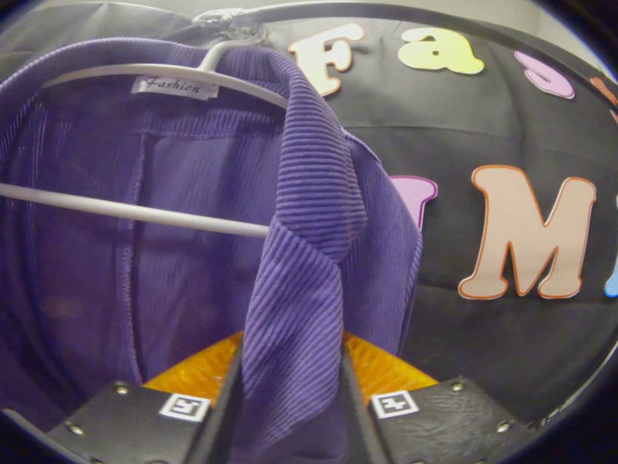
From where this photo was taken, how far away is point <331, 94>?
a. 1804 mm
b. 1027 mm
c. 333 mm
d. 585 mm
d.
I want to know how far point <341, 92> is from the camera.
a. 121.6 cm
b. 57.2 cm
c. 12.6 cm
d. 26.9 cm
b.
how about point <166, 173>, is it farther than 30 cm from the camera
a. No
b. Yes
a.
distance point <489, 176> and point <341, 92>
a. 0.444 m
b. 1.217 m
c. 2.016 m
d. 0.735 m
a.
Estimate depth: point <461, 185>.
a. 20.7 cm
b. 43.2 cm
b.
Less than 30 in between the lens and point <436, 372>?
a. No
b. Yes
b.
